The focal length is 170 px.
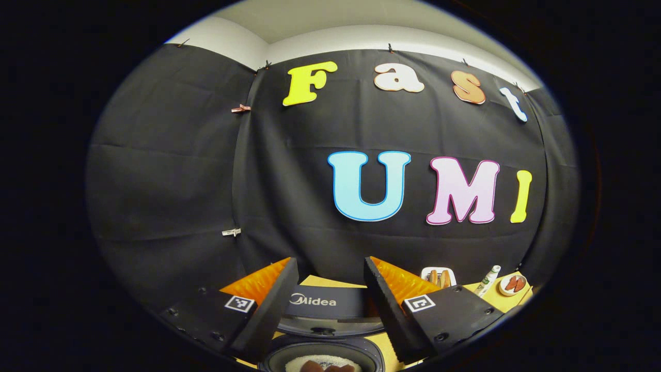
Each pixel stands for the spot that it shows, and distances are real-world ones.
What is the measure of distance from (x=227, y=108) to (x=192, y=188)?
0.49 metres

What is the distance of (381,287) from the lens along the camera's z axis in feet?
0.28

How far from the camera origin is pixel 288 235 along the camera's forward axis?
704 millimetres

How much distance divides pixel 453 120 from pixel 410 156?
0.31 metres

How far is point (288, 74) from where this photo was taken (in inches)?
27.42

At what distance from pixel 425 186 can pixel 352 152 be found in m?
0.33

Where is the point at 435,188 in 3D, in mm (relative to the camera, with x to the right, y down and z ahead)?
(407, -3, 557)

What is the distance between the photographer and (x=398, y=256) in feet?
1.94

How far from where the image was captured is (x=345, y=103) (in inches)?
24.85

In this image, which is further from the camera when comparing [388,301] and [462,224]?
[462,224]

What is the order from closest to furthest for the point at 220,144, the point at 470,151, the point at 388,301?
1. the point at 388,301
2. the point at 470,151
3. the point at 220,144

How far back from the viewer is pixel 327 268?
656 millimetres

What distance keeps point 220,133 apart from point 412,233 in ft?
3.33

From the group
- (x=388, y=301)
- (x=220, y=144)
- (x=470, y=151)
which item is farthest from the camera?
(x=220, y=144)

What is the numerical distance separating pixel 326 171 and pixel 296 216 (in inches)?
9.85

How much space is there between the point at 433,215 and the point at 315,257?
20.93 inches

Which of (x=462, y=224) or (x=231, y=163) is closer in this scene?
(x=462, y=224)

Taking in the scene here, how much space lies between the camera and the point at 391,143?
0.59 m

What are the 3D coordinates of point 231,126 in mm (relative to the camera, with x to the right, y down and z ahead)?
(-527, -369, 687)

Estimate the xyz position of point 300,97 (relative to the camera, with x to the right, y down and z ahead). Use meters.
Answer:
(-0.157, -0.514, 0.688)

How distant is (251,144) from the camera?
2.496 ft

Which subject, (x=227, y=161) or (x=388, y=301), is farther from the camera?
(x=227, y=161)

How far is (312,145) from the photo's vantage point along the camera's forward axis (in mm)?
664
